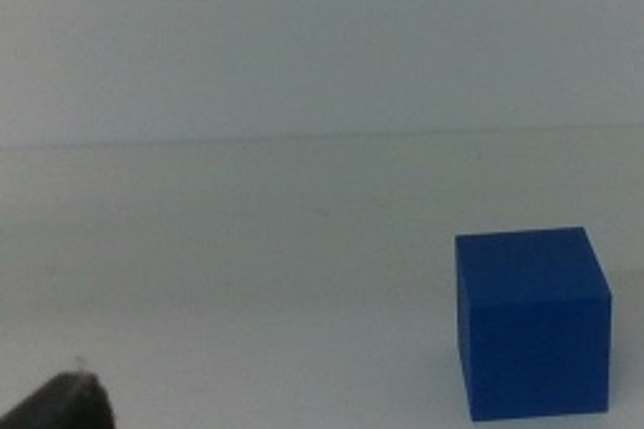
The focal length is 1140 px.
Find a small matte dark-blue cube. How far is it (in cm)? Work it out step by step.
Location: (531, 324)
Endpoints: (529, 230), (542, 416)
Apparent size = sqrt((542 - 529)^2 + (416 - 230)^2) = 186 px
Real size ≈ 6.8 cm
Distance from the camera = focal length * real size / apparent size = 1140 * 6.8 / 186 = 41.7 cm
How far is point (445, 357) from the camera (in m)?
0.460
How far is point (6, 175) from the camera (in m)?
0.626
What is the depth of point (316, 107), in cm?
66.4
